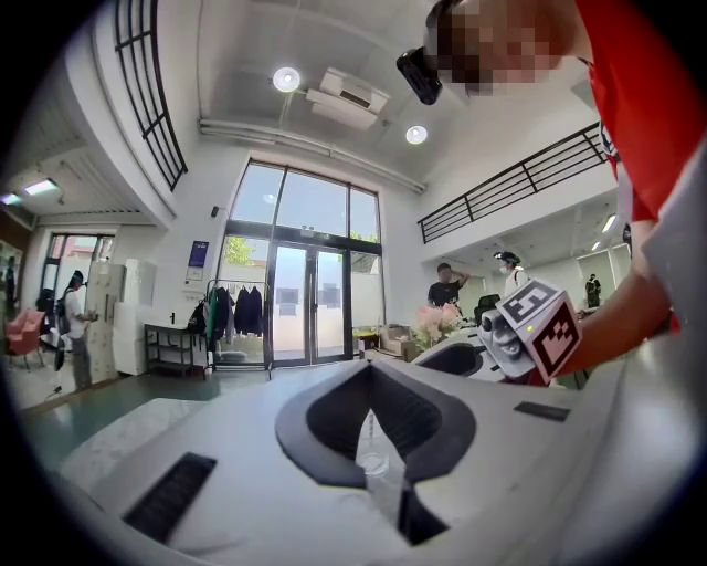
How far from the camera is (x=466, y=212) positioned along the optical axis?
3.583 m

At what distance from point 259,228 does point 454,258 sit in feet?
17.012

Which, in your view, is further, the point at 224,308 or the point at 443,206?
the point at 443,206

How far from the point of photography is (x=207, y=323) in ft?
6.282

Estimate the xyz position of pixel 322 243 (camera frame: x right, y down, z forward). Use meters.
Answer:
(-0.853, -0.848, 3.639)

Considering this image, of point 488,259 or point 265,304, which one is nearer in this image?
point 265,304

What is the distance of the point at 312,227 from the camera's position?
3.660 m

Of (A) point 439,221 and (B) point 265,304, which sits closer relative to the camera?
(B) point 265,304

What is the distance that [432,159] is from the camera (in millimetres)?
4321

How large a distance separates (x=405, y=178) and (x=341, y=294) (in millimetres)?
3907

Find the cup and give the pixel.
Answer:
(372,457)

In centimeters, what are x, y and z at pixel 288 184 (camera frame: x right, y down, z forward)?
(-173.3, -237.7, 354.4)

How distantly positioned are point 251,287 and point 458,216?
501.4 centimetres

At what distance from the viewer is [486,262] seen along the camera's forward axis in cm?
479.1

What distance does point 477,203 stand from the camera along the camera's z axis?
328.6 cm

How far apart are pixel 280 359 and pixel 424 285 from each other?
13.027 ft

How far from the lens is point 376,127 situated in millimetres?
3603

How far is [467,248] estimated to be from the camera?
3.761 m
